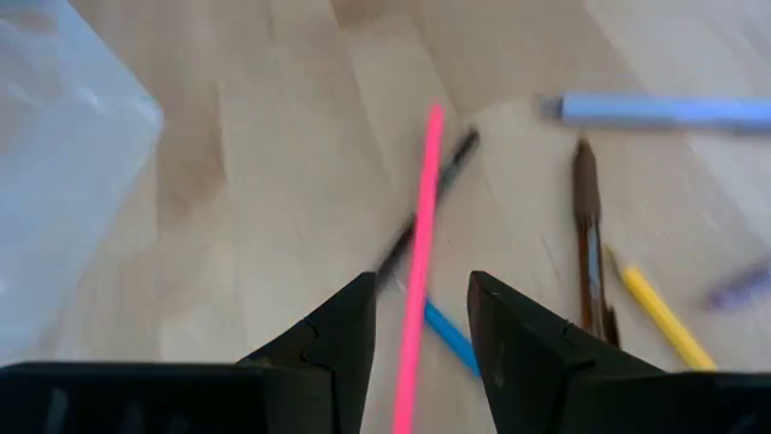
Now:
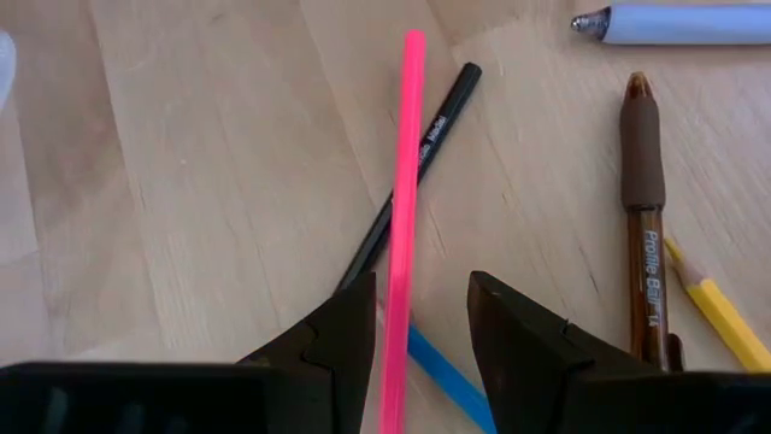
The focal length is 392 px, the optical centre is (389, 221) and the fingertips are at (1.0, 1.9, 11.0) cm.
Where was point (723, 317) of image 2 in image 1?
[641, 292]
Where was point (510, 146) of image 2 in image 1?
[499, 184]
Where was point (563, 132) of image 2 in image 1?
[535, 175]
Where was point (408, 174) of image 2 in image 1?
[428, 200]
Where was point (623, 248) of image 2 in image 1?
[575, 249]
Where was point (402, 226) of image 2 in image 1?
[422, 238]
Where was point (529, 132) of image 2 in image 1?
[512, 175]
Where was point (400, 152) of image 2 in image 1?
[422, 185]
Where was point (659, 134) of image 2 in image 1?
[597, 176]
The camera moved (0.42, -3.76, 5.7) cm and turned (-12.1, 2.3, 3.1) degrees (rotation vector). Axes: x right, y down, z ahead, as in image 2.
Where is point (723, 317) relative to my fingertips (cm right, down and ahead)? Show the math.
Match in image 1: (641, 292)
Lens distortion: small
Without the rotation = (641, 292) rotated by (12.1, -2.3, -3.1) degrees = (618, 195)
Shift in y = 195 - 317 = -122 px
Pixels from centre = 195 - 221 = -26 px
Depth = (focal length × move down - pixels from centre × move ahead) / shift = (392 × (-3.76) - (-26) × 5.7) / (-122) = (-1473.92 - (-148.2)) / (-122) = -1325.72 / (-122) = 10.9 cm
Right of the camera ≈ 9.5 cm
Down from the camera ≈ 2.7 cm
Offset = (right, down, depth) - fingertips = (9.5, 2.7, 10.9) - (1.0, 1.9, 11.0) = (8.5, 0.8, -0.1) cm
If I closed now, would that point be between the fingertips? no
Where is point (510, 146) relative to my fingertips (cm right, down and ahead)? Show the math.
Match in image 1: (499, 184)
Lens distortion: small
Without the rotation = (499, 184) rotated by (12.1, -2.3, -3.1) degrees = (482, 93)
Shift in y = 93 - 146 = -53 px
Pixels from centre = 93 - 221 = -128 px
Depth = (focal length × move down - pixels from centre × move ahead) / shift = (392 × (-3.76) - (-128) × 5.7) / (-53) = (-1473.92 - (-729.6)) / (-53) = -744.32 / (-53) = 14.0 cm
Right of the camera = (x - centre x) × depth / focal length = (510 - 389) × 14.0 / 392 = 4.3 cm
Down from the camera = (y - centre y) × depth / focal length = (146 - 221) × 14.0 / 392 = -2.7 cm
Offset = (right, down, depth) - fingertips = (4.3, -2.7, 14.0) - (1.0, 1.9, 11.0) = (3.3, -4.6, 3.0) cm
If I closed now, would that point be between the fingertips? no
